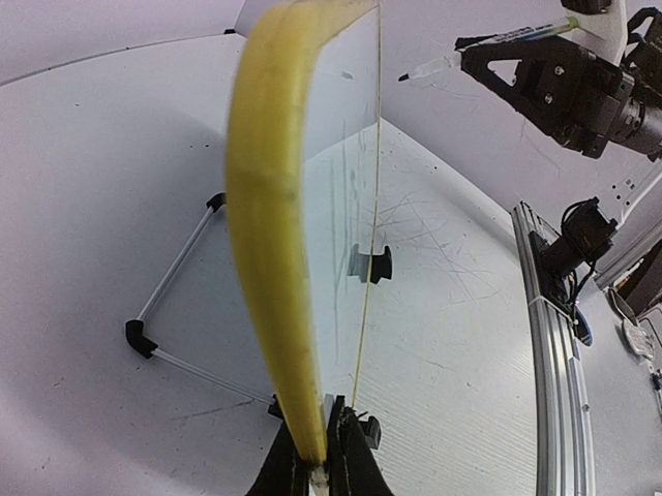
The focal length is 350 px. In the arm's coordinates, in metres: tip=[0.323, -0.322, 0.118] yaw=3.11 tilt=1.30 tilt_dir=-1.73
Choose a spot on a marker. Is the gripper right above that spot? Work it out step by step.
Marker: at (564, 25)
Where the gripper would land: (233, 472)
Gap right in the image: about 0.102 m
Gap up in the image: about 0.182 m
Image right, in the arm's axes = (cos(yaw), sin(yaw)) = (cos(3.11), sin(3.11)) = (-1.000, 0.032)
Image up, in the arm's axes = (-sin(yaw), cos(yaw)) = (-0.032, -1.000)
Move = gap right * image right + gap up * image up = 0.102 * (-1.000, 0.032) + 0.182 * (-0.032, -1.000) = (-0.108, -0.179) m
Target = tip + move = (0.323, -0.322) + (-0.108, -0.179) = (0.215, -0.501) m
Distance to move = sqrt((-0.108)^2 + (-0.179)^2) = 0.209 m
Lined up (within 0.02 m)? 0.209 >= 0.02, so no
